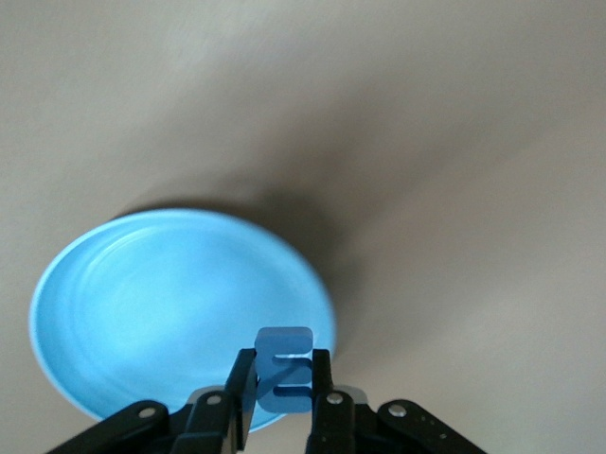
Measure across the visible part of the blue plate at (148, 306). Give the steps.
True span ≈ 18.4 cm
Opposite edges: (37, 356), (299, 255)
Apparent span = √((299 - 37)² + (356 - 255)²) = 281 px
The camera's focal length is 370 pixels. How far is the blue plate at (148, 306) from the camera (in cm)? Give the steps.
Distance = focal length × true span / apparent span = 370 × 18.4 / 281 = 24.2 cm
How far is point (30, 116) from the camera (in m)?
0.203
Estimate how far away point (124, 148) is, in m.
0.215
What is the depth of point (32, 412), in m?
0.290
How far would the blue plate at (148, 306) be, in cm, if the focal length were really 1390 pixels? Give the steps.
Distance = focal length × true span / apparent span = 1390 × 18.4 / 281 = 91.0 cm
